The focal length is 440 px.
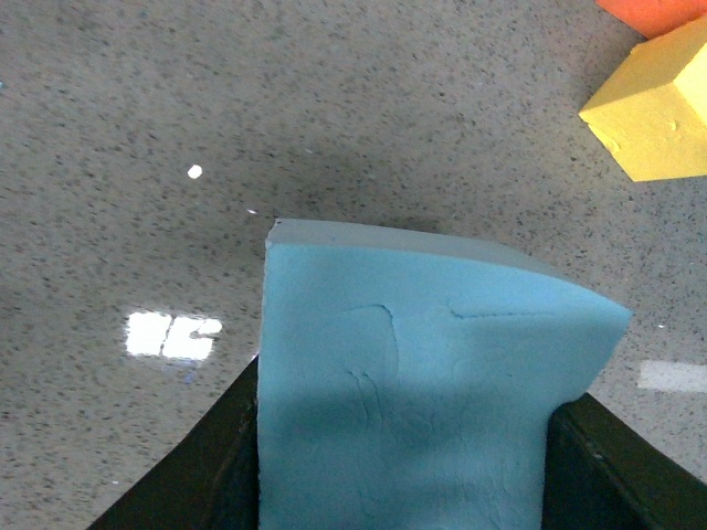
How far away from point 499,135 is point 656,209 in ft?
0.389

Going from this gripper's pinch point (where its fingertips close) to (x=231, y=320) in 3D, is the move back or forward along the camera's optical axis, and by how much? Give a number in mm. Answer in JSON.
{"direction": "forward", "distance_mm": 127}

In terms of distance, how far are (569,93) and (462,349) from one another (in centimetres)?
24.8

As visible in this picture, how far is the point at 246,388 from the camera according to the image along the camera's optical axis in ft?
0.257

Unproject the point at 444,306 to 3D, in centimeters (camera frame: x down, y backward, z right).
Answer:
(0.6, -7.3, 1.5)

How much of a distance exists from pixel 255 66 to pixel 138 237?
104 mm

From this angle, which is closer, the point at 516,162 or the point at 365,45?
the point at 365,45

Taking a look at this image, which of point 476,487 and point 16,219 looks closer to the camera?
point 476,487

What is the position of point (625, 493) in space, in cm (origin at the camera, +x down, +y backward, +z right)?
(3.1, -6.0, 3.8)

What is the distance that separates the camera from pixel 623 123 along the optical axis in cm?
24.3

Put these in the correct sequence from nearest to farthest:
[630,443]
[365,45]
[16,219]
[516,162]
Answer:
[630,443]
[16,219]
[365,45]
[516,162]

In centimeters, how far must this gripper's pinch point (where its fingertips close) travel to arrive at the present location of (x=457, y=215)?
16.4

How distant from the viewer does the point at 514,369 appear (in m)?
0.075

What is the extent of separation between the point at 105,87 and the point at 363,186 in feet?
0.439

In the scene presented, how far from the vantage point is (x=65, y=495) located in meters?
0.217

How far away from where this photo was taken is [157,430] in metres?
0.224

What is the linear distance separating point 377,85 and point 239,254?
11.6cm

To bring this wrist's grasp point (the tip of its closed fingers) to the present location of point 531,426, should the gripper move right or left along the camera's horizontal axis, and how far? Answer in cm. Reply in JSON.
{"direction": "right", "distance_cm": 2.1}

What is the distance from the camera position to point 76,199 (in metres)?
0.208

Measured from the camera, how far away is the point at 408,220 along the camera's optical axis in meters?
0.244

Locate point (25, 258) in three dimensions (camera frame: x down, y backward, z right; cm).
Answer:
(-0.6, -20.5, -15.3)

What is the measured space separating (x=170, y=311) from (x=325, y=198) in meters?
0.098

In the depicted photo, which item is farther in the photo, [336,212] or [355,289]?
[336,212]

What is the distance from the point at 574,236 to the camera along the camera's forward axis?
0.266 metres

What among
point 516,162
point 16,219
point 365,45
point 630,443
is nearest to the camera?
point 630,443

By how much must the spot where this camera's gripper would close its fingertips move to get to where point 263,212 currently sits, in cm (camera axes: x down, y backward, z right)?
(-4.9, -12.6, -5.6)

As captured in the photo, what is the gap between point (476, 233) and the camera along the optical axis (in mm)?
253
